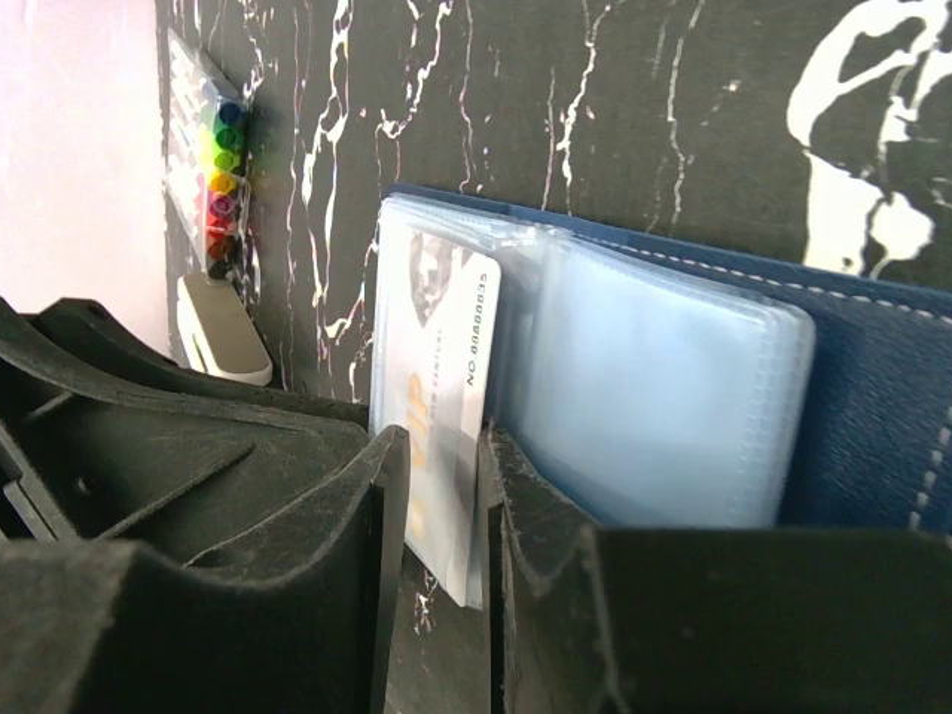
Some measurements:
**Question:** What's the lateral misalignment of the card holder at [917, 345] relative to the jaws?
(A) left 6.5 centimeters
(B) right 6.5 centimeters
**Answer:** B

